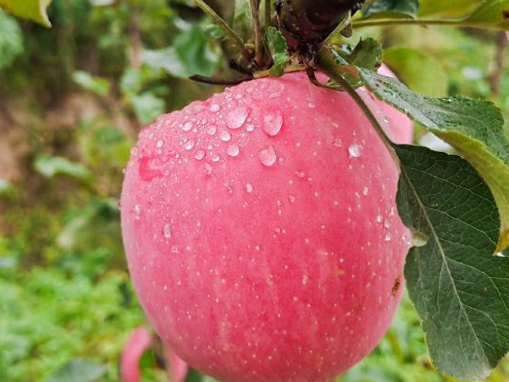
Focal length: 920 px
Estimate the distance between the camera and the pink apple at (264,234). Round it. Maybe 0.24 m.
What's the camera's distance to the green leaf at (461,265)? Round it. About 0.23 m from the camera.
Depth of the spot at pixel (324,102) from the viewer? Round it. The spot at pixel (324,102) sits about 0.25 m away.
